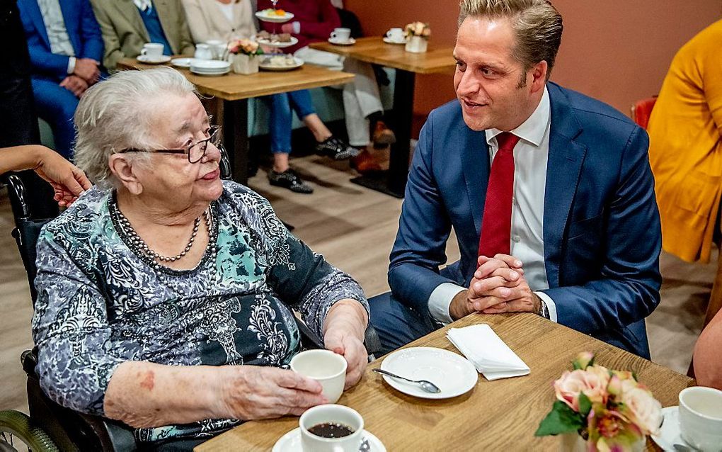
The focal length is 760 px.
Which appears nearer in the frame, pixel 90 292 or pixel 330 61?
pixel 90 292

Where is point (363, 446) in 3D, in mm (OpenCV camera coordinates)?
(4, 342, 1185)

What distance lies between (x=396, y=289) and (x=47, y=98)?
2.80m

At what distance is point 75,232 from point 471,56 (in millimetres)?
995

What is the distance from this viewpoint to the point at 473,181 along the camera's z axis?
198 centimetres

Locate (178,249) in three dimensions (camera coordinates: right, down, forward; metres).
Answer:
(-0.38, 0.05, 1.59)

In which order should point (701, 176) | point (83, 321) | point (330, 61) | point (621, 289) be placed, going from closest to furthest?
point (83, 321)
point (621, 289)
point (701, 176)
point (330, 61)

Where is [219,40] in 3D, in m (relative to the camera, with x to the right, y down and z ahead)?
(-0.83, -1.08, 4.45)

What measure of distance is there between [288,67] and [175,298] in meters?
2.60

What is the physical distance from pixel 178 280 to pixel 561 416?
2.83 feet

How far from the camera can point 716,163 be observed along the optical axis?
3.16 m

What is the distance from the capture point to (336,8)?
5.77 meters

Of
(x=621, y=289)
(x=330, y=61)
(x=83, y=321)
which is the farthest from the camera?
(x=330, y=61)

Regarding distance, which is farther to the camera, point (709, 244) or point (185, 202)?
point (709, 244)

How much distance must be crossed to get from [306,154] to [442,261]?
138 inches

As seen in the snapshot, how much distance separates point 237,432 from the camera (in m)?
1.23

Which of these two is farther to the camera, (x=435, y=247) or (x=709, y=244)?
(x=709, y=244)

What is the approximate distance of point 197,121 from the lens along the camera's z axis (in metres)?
1.61

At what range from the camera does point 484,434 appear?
124cm

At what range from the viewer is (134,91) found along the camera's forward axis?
5.11ft

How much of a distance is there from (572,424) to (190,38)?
14.0 ft

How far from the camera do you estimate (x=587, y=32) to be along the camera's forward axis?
4.59 metres

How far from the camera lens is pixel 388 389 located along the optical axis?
1364 mm
